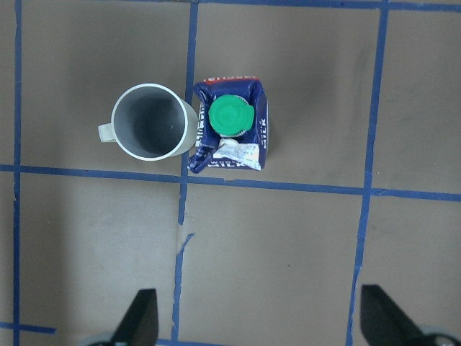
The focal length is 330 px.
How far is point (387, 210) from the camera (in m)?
0.441
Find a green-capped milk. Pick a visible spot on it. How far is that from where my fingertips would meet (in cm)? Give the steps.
Where the fingertips would meet: at (257, 296), depth ≈ 16.0 cm
Green-capped milk: at (230, 125), depth ≈ 25.3 cm
Forward = object depth − fingertip depth = 25.3 − 16.0 = 9.3 cm
Right of the fingertips ≈ -1.4 cm
Down from the fingertips ≈ -9.4 cm
Total distance = √(forward² + right² + down²) = √(9.3² + (-1.4)² + (-9.4)²) = 13.3 cm
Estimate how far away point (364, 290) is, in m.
0.142
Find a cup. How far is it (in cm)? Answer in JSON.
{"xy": [151, 121], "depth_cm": 44.9}
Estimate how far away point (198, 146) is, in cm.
25.6
